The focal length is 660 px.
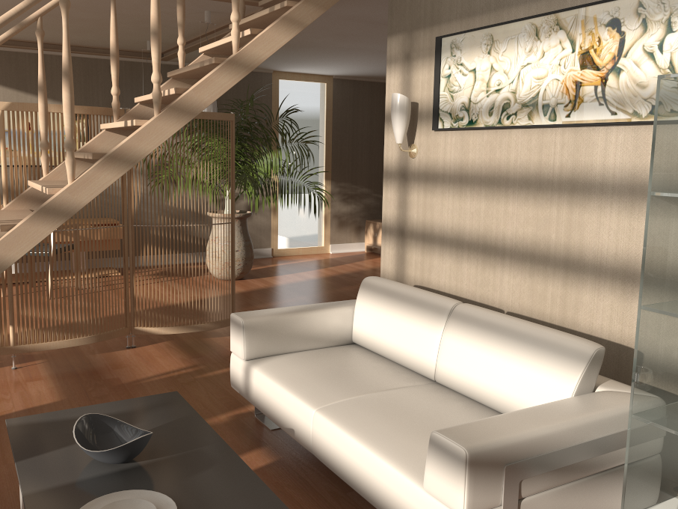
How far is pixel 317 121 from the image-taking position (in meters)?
8.86

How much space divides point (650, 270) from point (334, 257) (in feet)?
23.0

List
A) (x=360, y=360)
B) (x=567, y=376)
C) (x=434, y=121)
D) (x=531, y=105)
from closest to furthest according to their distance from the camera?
1. (x=567, y=376)
2. (x=531, y=105)
3. (x=360, y=360)
4. (x=434, y=121)

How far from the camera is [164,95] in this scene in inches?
140

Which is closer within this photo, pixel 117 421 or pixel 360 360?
pixel 117 421

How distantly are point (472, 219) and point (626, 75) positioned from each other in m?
1.05

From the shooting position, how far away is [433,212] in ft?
11.9

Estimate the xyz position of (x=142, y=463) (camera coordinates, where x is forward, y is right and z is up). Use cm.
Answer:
(230, -68, -72)

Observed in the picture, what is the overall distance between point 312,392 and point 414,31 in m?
2.11

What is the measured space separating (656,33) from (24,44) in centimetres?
645

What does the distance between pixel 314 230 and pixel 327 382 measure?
6.28 meters

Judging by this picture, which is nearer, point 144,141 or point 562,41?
point 562,41

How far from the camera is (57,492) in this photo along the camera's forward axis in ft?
6.87

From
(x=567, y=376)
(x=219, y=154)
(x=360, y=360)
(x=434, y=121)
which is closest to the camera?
(x=567, y=376)

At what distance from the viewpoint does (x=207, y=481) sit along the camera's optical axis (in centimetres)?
218

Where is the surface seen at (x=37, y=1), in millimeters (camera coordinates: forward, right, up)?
(2967, -1361, 1143)

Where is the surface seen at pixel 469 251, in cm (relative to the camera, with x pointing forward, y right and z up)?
(341, 67, 2)

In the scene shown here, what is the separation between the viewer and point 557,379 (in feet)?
7.72

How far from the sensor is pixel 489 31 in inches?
125

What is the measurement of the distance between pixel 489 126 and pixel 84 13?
386 centimetres

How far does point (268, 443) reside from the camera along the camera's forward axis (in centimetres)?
317

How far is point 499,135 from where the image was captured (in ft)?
10.4

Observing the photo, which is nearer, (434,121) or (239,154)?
(434,121)
